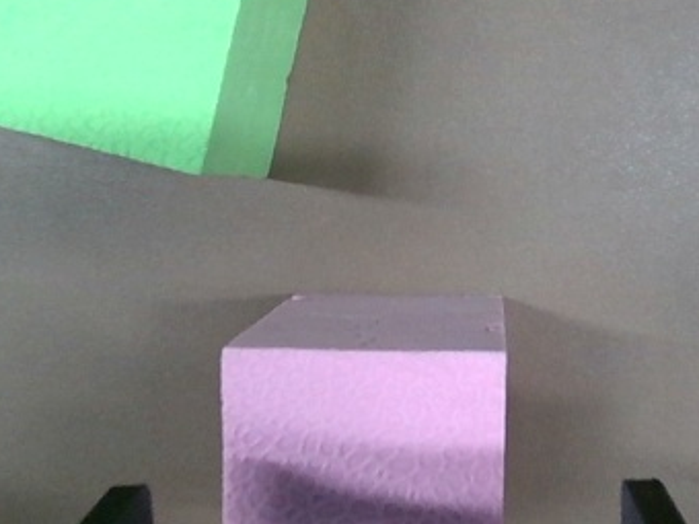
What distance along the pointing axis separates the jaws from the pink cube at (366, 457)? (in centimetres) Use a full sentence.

Projected onto the approach axis, the distance from the fingertips to the pink cube at (366, 457) comes to 0.8 centimetres.

